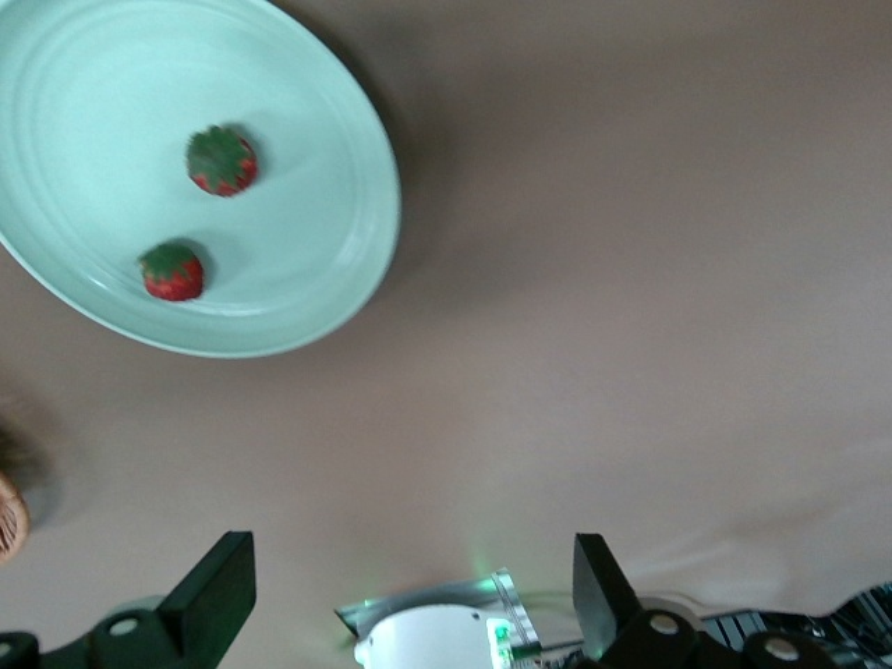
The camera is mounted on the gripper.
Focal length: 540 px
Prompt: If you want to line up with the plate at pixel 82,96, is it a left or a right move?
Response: left

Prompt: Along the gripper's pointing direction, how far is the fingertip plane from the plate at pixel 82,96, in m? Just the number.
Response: 0.098

